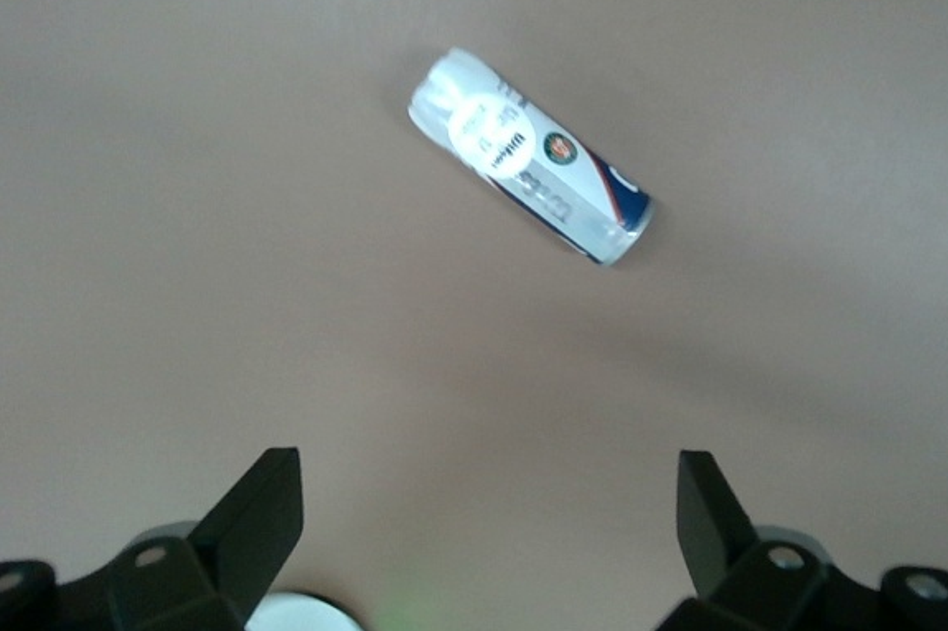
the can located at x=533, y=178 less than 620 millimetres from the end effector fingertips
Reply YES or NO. YES
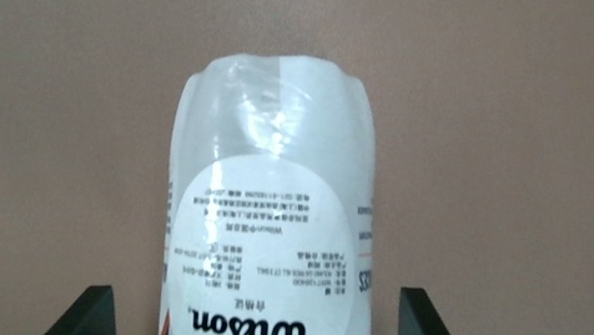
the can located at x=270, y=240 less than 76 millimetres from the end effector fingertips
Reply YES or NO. YES
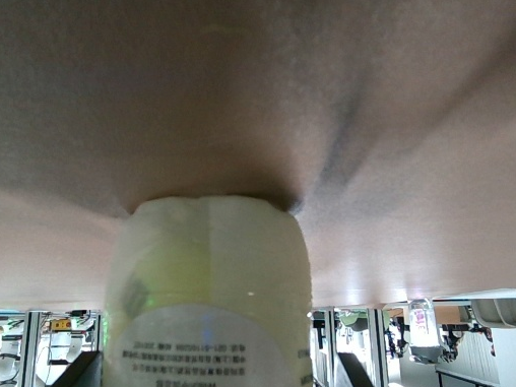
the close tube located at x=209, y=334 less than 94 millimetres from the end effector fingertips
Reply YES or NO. YES
